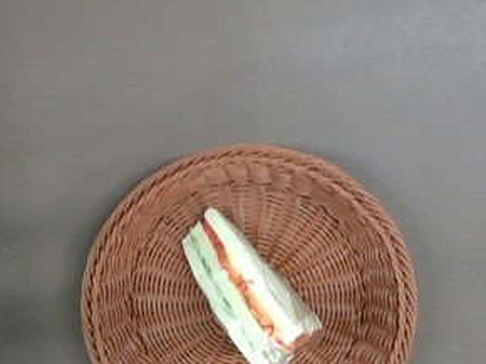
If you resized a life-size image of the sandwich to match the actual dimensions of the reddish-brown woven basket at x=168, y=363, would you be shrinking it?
no
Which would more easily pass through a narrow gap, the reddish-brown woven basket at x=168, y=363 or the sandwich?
the sandwich
